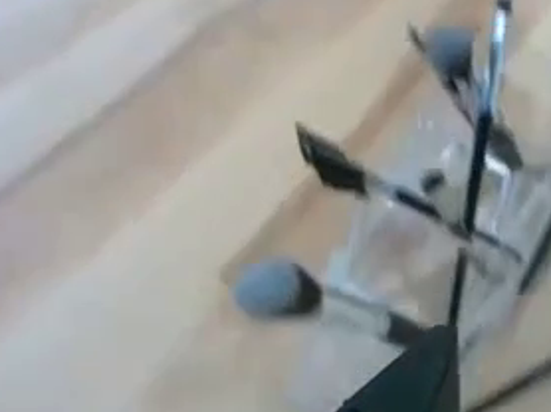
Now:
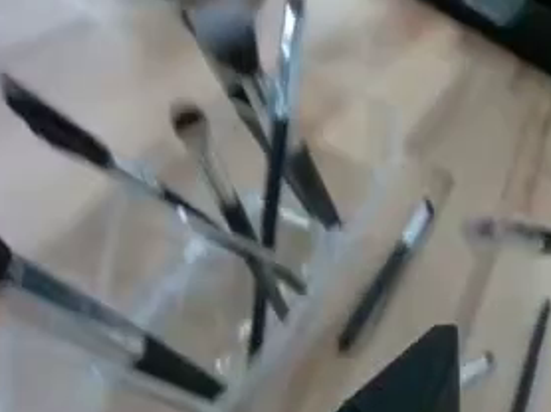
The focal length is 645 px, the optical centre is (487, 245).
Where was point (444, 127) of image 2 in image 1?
out of view
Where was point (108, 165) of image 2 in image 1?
[366, 186]
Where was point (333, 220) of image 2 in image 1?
[518, 166]
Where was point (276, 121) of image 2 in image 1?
[481, 115]
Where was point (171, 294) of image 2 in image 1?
[389, 235]
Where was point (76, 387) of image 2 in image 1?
[328, 315]
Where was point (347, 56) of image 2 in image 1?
out of view
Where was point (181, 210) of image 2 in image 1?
[410, 201]
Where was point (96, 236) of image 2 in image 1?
hidden
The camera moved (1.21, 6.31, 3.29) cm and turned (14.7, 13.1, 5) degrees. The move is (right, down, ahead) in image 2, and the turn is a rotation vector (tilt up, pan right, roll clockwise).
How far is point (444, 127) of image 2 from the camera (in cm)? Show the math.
Same point in image 1: out of view, so can't triangulate
Depth ≈ 48.1 cm
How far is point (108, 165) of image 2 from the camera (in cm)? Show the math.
Same point in image 1: (366, 186)
Lens distortion: small
Corrected for the turn = (366, 186) rotated by (-14.7, -13.1, -5) degrees = (203, 374)
Disparity in y = 374 − 165 = 209 px
Pixels from centre = 374 − 245 = 129 px
Depth = (focal length × move down − pixels from centre × move ahead) / disparity = (645 × 6.31 − 129 × 3.29) / 209 = (4069.95 − 424.41) / 209 = 3645.54 / 209 = 17.4 cm
